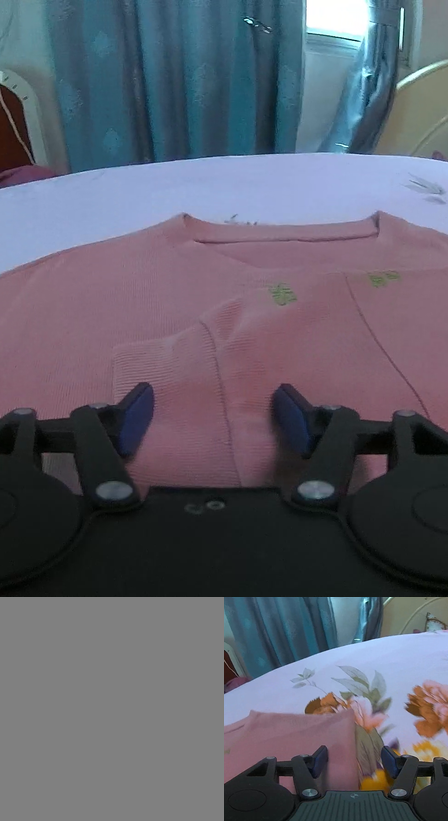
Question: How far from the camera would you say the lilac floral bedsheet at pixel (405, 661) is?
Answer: 26.3 centimetres

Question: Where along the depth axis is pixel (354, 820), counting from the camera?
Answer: 4.2 centimetres

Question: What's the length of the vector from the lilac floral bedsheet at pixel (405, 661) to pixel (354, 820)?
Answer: 28.7 centimetres

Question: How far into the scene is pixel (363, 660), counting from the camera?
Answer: 29.3 centimetres

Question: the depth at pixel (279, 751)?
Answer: 17.7 centimetres

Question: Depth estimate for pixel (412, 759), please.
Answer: 8.4 centimetres

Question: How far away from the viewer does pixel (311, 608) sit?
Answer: 88.2 centimetres

